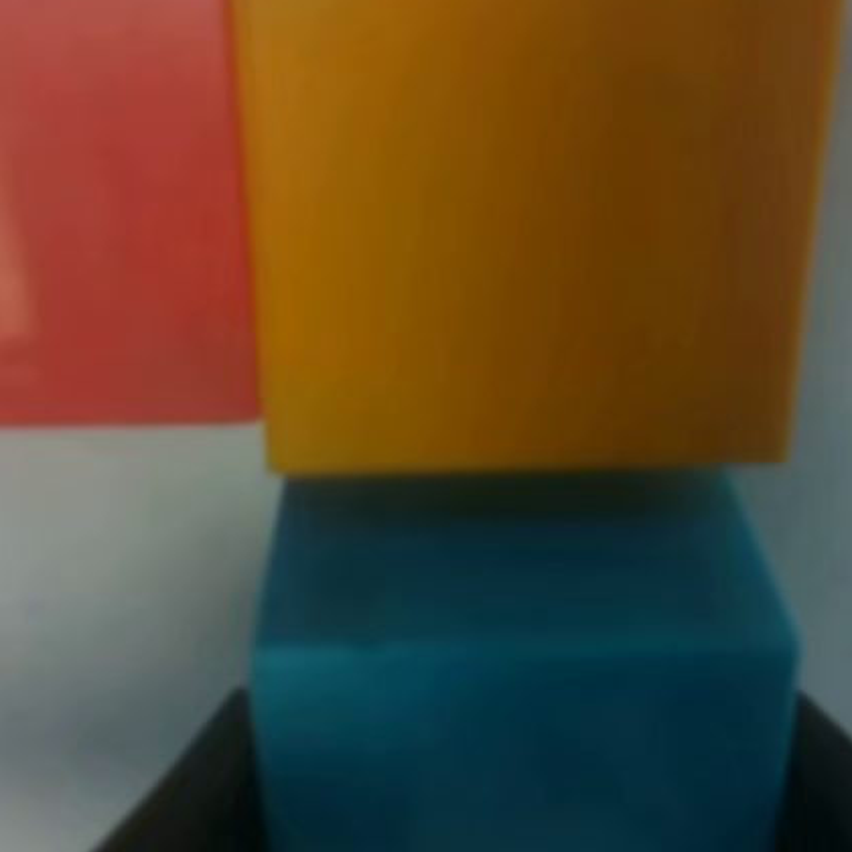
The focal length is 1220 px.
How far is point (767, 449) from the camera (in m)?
0.096
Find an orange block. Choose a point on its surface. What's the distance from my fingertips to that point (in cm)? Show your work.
Where the fingertips would meet: at (493, 751), depth ≈ 12.0 cm
Orange block: at (534, 157), depth ≈ 8.8 cm
Forward = object depth − fingertip depth = 8.8 − 12.0 = -3.2 cm
Right of the fingertips ≈ 0.2 cm
Down from the fingertips ≈ -5.1 cm
Straight-line distance = √(forward² + right² + down²) = √((-3.2)² + 0.2² + (-5.1)²) = 6.0 cm
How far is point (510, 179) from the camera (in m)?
0.089
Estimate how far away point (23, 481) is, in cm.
13.1
